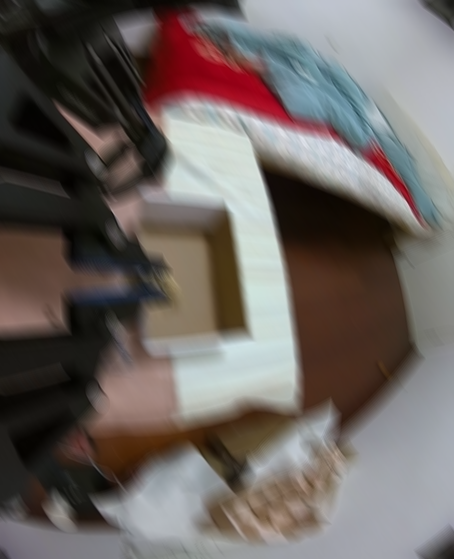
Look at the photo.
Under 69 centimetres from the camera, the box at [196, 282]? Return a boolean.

true

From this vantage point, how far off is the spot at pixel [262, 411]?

77.4 centimetres

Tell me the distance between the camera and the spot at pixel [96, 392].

6.1 centimetres

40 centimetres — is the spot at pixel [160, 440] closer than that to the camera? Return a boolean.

false

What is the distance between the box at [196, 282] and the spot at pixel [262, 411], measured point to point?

70.5 centimetres

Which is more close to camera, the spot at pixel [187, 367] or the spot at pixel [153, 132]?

the spot at pixel [153, 132]

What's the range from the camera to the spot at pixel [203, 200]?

28.6 centimetres

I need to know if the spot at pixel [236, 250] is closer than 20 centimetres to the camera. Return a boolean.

false

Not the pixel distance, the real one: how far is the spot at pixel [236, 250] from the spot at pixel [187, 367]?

16.8 centimetres

